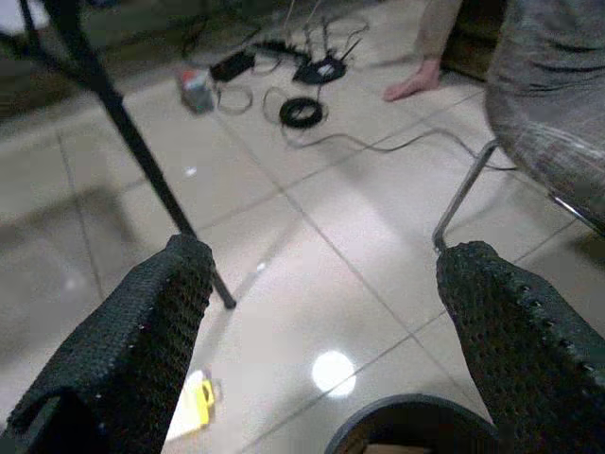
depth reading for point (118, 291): 2.8 inches
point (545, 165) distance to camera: 20.5 inches
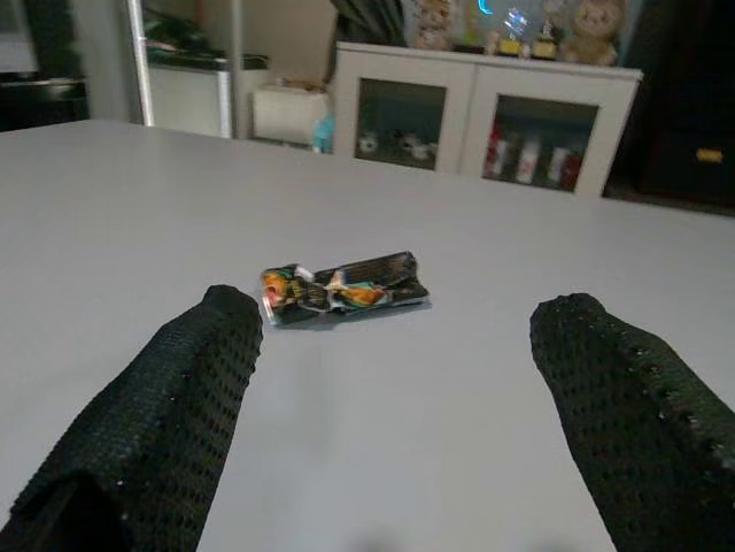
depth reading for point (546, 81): 41.1 inches
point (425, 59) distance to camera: 43.4 inches
